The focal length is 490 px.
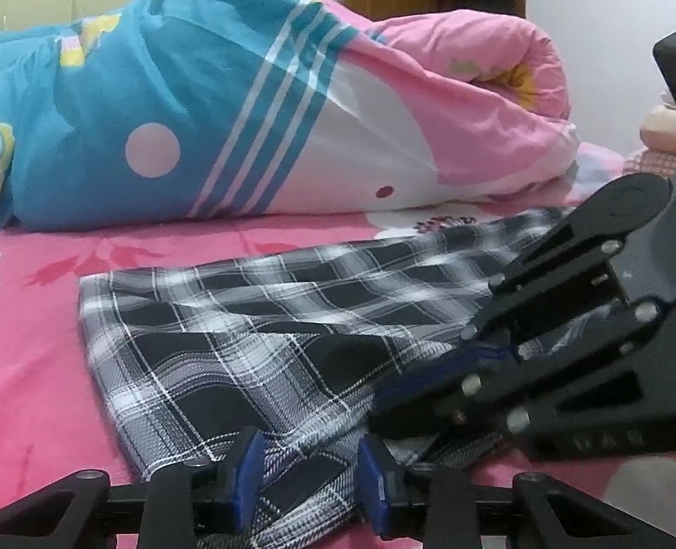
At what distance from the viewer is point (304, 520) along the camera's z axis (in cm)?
13.2

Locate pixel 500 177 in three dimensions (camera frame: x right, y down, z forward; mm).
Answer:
(212, -129, 615)

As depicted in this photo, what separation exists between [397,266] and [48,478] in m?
0.278

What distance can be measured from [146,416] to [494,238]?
1.099 feet

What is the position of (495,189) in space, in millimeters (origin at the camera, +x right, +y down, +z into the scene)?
(209, -116, 629)

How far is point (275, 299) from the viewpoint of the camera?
12.17 inches

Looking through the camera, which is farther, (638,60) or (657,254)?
(638,60)

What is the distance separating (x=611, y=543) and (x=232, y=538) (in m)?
0.100

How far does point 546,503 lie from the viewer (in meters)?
0.081

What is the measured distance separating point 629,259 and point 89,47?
1.871 ft

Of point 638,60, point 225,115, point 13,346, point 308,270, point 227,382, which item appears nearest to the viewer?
point 227,382

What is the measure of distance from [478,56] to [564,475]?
0.686 meters

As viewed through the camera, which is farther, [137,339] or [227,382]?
[137,339]

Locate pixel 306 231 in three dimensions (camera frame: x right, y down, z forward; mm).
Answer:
(-33, -46, 519)

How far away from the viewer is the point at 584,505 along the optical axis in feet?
0.253

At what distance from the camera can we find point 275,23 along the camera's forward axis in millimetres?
479

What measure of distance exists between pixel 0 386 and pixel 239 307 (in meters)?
0.148

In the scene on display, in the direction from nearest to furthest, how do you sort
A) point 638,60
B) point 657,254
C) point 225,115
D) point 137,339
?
point 657,254
point 137,339
point 225,115
point 638,60

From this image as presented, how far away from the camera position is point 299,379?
19.8cm

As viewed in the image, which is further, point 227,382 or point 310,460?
point 227,382

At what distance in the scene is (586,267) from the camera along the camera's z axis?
6.25 inches

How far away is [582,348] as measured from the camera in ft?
0.432

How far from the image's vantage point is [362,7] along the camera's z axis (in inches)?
89.95
